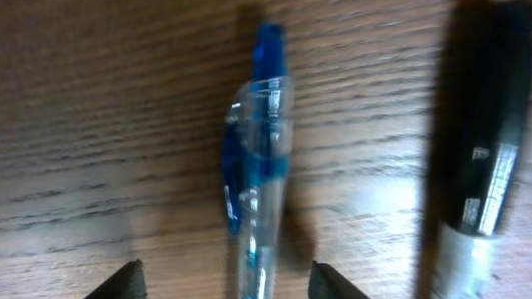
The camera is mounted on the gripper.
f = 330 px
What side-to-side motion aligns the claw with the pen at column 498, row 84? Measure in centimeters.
5.8 cm right

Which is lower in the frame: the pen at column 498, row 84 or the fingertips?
the fingertips

